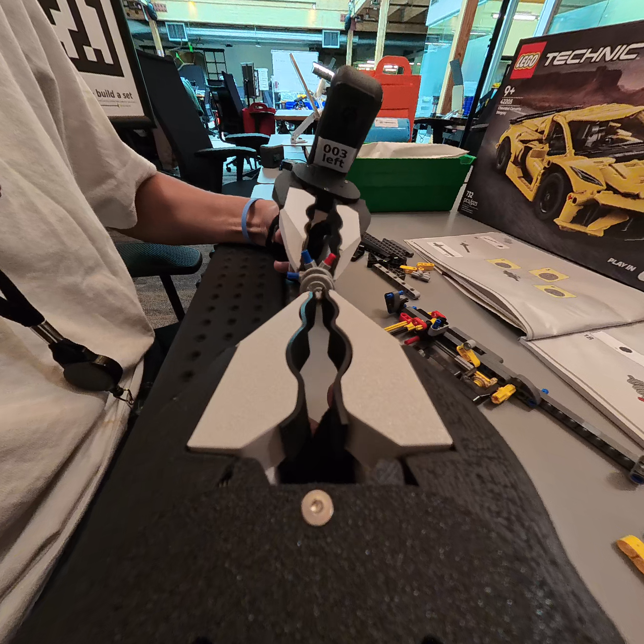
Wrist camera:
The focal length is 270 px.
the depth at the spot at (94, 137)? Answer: 28 cm
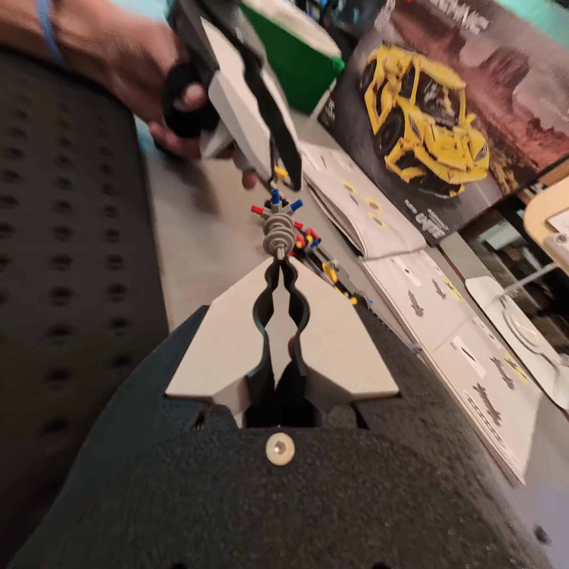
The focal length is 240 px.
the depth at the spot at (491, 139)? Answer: 36 cm
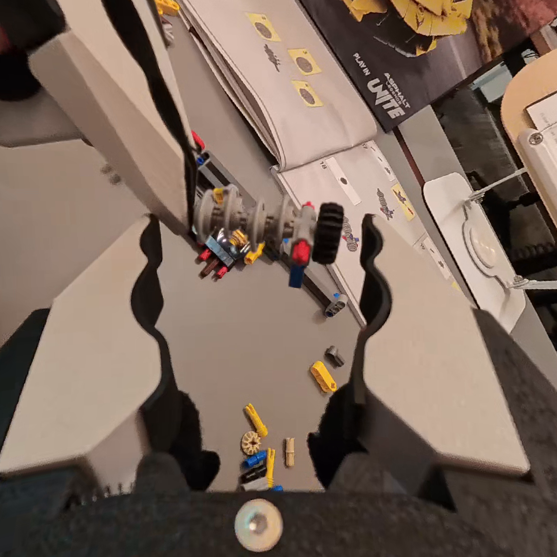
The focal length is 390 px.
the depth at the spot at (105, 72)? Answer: 10 cm
